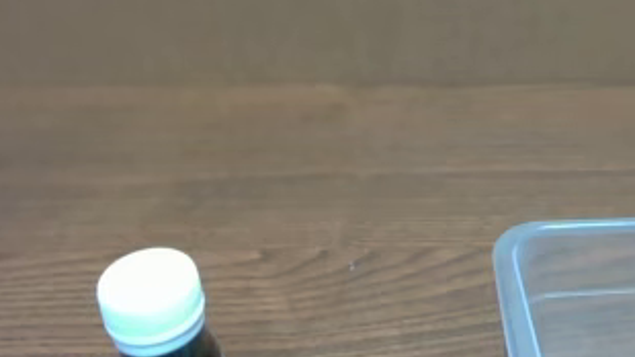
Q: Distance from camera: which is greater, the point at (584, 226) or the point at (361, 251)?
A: point at (361, 251)
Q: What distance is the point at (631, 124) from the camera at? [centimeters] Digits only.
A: 51.2
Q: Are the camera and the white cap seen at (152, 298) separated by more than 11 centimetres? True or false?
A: True
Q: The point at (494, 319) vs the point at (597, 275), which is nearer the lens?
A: point at (597, 275)
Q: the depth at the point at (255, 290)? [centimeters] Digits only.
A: 38.1
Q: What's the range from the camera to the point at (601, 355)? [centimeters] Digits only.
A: 27.0
